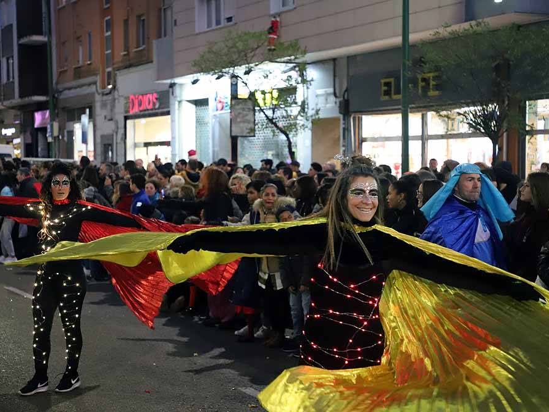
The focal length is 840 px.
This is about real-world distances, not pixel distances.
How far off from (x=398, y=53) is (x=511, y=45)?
5991 mm

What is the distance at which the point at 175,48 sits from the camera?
30.4 meters

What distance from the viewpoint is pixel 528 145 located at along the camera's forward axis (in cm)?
1877

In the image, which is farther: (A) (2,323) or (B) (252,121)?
(B) (252,121)

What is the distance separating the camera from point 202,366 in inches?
321

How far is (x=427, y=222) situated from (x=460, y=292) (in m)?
3.81

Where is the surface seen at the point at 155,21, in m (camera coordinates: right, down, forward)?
(-4.74, -7.36, 33.54)

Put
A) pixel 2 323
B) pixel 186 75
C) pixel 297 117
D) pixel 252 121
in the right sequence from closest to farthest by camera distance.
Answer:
pixel 2 323
pixel 252 121
pixel 297 117
pixel 186 75

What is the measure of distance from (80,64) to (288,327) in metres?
34.7

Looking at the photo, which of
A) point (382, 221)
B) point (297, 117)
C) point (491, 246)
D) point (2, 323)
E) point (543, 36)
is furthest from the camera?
point (297, 117)

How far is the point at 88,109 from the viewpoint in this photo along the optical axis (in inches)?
1630

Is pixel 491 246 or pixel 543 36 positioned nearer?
pixel 491 246

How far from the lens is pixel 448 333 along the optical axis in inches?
166

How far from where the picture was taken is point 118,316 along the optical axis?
10.9 m

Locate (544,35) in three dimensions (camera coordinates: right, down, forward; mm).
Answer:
(5228, -3302, 16237)

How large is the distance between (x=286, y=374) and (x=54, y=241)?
3.69 metres

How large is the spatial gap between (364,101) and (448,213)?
1697 centimetres

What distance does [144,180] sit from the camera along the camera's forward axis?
1297 cm

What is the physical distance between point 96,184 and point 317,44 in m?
9.63

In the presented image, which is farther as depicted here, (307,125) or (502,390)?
(307,125)

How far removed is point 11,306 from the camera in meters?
11.5

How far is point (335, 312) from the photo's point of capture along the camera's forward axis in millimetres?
4413

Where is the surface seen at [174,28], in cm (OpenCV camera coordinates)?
(-363, -643, 3045)
